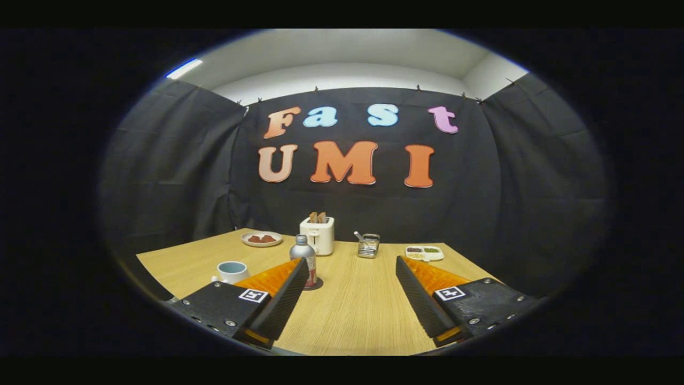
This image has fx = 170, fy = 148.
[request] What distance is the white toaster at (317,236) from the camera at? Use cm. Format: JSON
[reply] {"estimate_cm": 69}
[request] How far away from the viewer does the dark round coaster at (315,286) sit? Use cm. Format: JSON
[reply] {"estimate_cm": 45}
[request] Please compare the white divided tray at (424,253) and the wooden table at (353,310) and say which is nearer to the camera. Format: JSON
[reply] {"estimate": "wooden table"}
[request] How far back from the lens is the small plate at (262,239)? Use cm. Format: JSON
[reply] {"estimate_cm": 82}
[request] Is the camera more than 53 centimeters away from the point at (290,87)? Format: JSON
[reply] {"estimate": true}
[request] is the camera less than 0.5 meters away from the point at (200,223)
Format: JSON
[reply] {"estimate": false}
